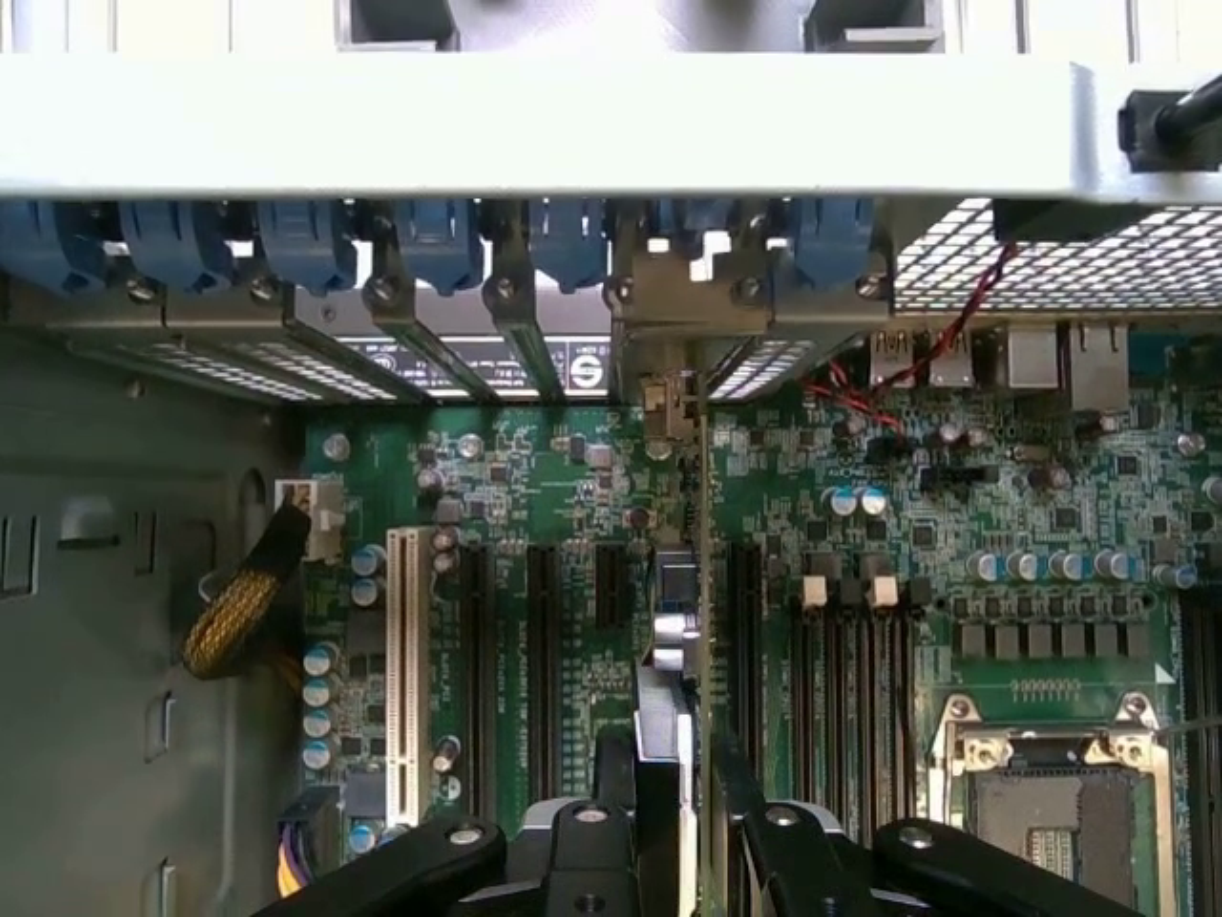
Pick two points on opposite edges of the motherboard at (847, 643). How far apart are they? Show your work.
Real span ≈ 27.7 cm
Endpoints: (305, 636), (1193, 649)
Span in the image = √((1193 − 305)² + (649 − 636)²) = 888 px
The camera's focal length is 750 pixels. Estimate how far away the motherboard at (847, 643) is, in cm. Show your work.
Distance from the camera = focal length × real span / span in the image = 750 × 27.7 / 888 = 23.4 cm
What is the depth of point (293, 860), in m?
0.197
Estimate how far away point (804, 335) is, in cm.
13.7
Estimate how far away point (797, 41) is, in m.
0.262
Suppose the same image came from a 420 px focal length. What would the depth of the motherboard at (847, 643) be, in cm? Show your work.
Distance from the camera = focal length × real span / span in the image = 420 × 27.7 / 888 = 13.1 cm
